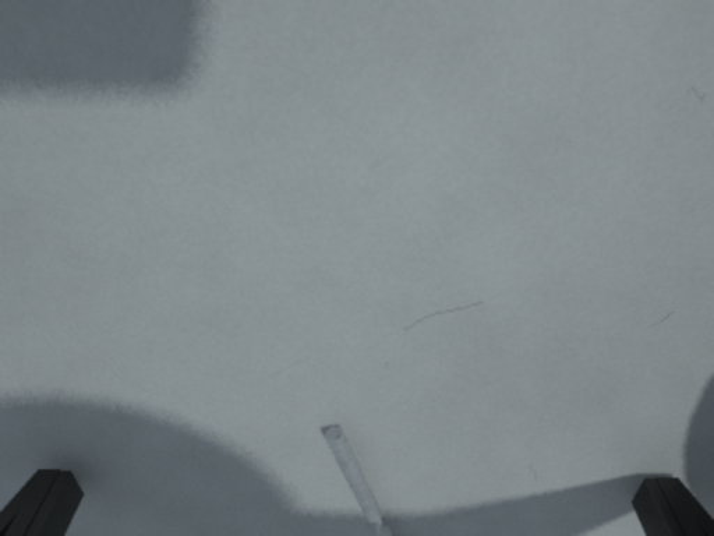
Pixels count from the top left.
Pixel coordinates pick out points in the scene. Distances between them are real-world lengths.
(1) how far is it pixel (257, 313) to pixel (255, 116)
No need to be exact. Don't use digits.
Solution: Three centimetres
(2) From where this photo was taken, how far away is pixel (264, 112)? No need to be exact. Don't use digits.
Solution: Six centimetres
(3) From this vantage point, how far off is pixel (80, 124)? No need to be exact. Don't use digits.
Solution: Six centimetres
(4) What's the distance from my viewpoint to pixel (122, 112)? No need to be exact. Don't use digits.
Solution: Six centimetres
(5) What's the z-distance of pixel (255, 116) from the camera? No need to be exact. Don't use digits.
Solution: Six centimetres
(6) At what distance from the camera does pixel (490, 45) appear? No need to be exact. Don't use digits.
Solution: Six centimetres
